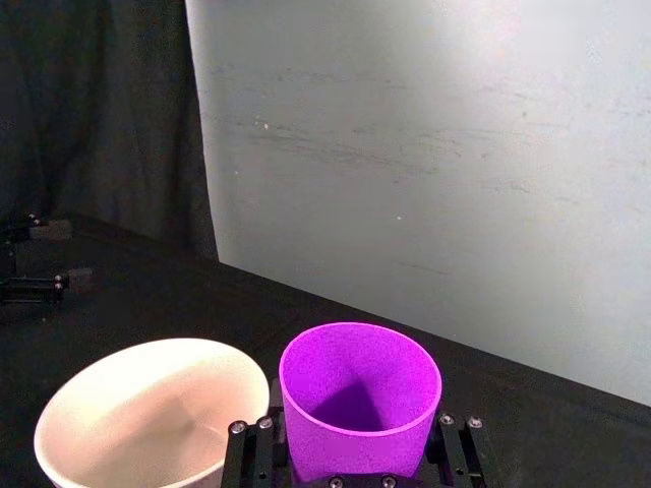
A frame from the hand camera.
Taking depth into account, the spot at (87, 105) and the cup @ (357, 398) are 86.5 cm apart.
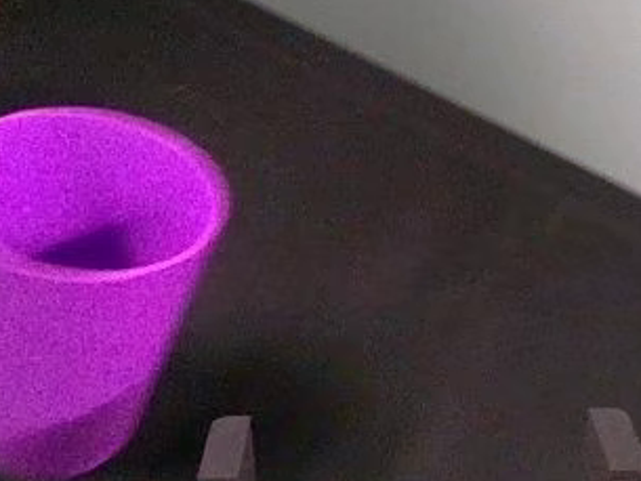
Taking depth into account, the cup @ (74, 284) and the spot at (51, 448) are 7.3 cm apart.
